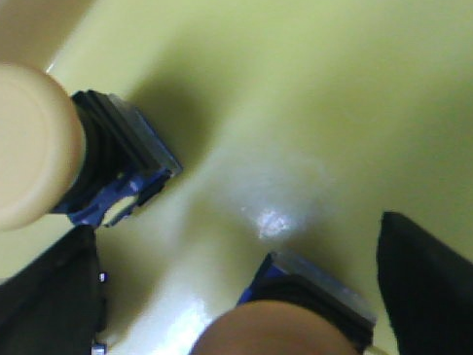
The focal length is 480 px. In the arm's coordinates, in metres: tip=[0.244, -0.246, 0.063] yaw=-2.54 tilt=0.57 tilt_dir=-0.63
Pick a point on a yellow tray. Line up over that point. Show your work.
Yellow tray: pixel (344, 31)
Spot straight below the gripper: (275, 244)
Gap right in the picture ≈ 0.027 m
Gap up in the picture ≈ 0.073 m
Picture right, in the arm's axes = (cos(yaw), sin(yaw)) = (cos(-2.54), sin(-2.54)) = (-0.824, -0.566)
Picture up, in the arm's axes = (-sin(yaw), cos(yaw)) = (0.566, -0.824)
Move = gap right * picture right + gap up * picture up = 0.027 * (-0.824, -0.566) + 0.073 * (0.566, -0.824) = (0.019, -0.075) m
Target = tip + move = (0.244, -0.246) + (0.019, -0.075) = (0.263, -0.321) m
Distance to move = sqrt(0.019^2 + (-0.075)^2) = 0.077 m
Lined up to begin with (within 0.02 m)? 0.077 >= 0.02, so no
